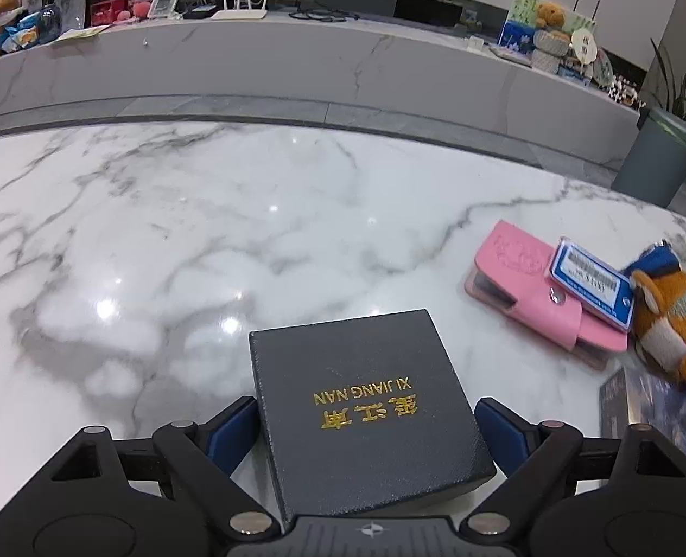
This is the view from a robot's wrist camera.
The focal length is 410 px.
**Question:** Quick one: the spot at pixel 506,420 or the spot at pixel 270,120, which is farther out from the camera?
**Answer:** The spot at pixel 270,120

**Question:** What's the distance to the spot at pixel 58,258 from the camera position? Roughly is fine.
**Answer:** Approximately 207 mm

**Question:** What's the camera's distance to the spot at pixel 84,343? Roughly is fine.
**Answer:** Approximately 171 mm

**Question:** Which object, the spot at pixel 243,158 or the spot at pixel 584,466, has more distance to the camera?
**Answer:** The spot at pixel 243,158

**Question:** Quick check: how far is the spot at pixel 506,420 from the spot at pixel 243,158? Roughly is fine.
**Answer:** Approximately 268 mm

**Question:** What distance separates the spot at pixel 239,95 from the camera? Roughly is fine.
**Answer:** Approximately 1377 mm

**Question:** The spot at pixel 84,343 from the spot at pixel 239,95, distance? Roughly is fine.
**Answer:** Approximately 1430 mm

